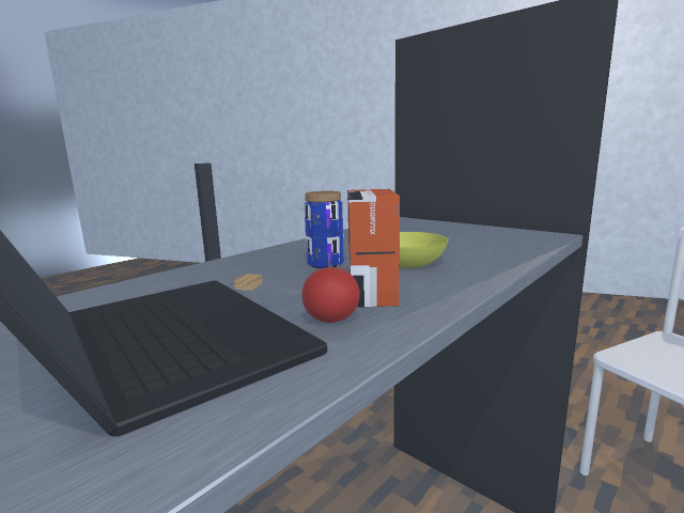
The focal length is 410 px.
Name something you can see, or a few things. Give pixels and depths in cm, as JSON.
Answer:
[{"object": "laptop", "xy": [149, 345], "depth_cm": 46.1}, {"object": "bowl", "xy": [420, 253], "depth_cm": 73.1}, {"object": "jar", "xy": [324, 229], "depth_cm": 76.7}, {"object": "box", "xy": [374, 245], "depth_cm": 56.8}]

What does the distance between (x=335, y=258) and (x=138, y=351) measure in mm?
411

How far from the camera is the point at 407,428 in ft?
5.087

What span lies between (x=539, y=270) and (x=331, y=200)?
16.52 inches

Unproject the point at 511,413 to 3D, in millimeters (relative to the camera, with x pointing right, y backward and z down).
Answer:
(519, -1250, 480)

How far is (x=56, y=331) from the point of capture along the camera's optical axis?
0.368 metres

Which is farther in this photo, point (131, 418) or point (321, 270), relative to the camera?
point (321, 270)

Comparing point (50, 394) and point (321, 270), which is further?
point (321, 270)

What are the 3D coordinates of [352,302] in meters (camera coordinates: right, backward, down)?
(0.013, -0.517, 0.059)

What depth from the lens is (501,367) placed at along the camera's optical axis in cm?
124.1

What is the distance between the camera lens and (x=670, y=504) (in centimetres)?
132.5

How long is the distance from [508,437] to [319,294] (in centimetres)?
107.7

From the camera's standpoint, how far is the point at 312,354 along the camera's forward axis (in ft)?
1.451

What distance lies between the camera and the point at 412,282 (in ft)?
2.276

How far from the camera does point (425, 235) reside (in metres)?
0.851

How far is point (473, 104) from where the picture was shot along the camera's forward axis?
1136 mm

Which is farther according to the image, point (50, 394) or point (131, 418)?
point (50, 394)

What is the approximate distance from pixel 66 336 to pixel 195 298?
212 mm
